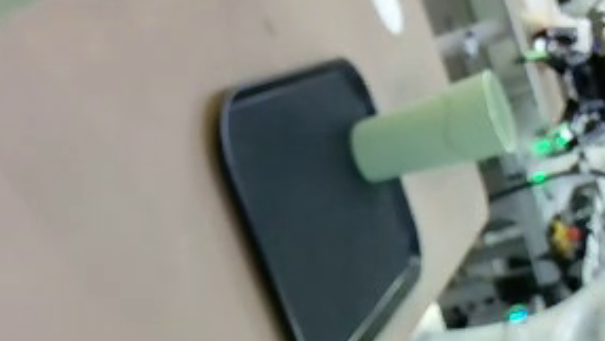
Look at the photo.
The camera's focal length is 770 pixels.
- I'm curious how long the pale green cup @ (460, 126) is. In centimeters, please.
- 17.0 centimeters
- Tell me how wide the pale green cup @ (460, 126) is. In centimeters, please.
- 6.9 centimeters
